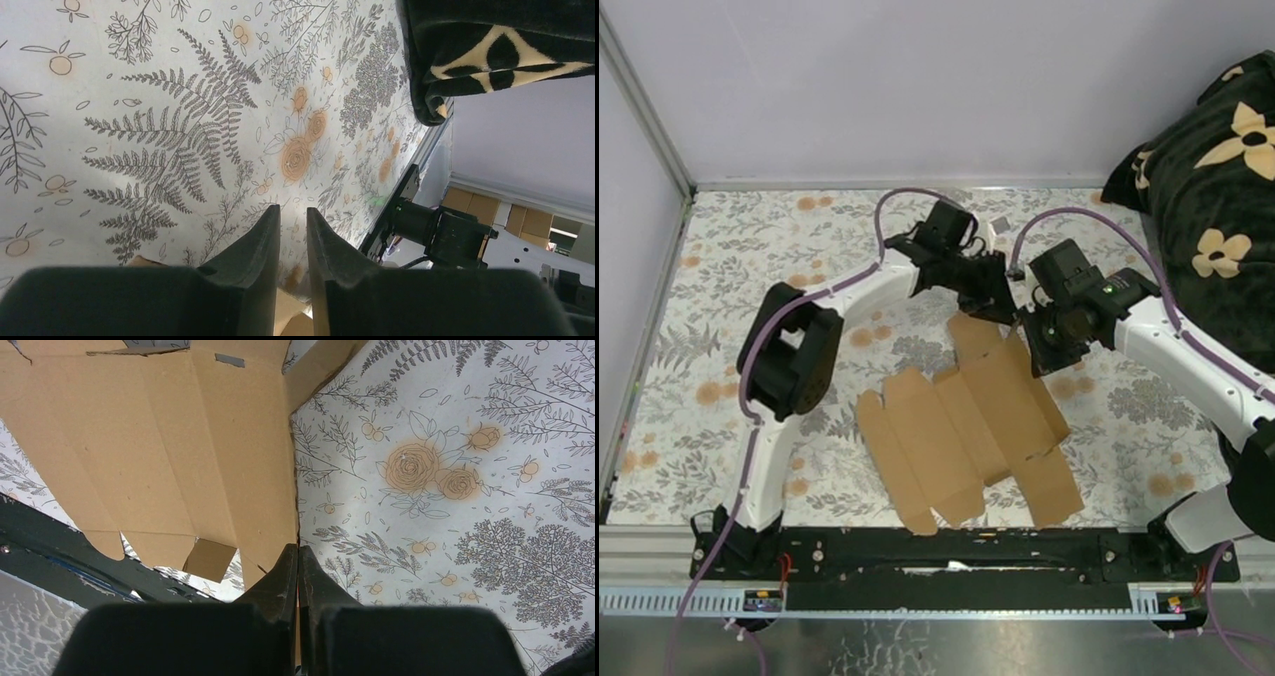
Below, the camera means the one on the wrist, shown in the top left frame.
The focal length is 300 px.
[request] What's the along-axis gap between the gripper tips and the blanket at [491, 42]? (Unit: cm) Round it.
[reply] Estimated 25 cm.
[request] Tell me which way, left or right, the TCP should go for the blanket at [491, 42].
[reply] That's right.
